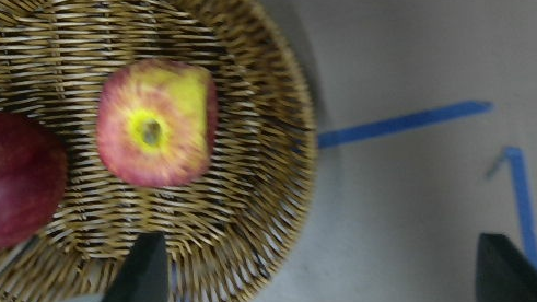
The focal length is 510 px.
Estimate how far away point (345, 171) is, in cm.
33.3
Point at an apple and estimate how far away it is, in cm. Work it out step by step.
Location: (158, 107)
Endpoints: (151, 186), (161, 60)
Span in pixels = √((161 - 151)² + (186 - 60)²) = 126 px
Real span ≈ 6.6 cm
Distance = focal length × real span / span in pixels = 510 × 6.6 / 126 = 26.7 cm
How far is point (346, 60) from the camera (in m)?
0.32
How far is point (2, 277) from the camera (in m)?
0.32
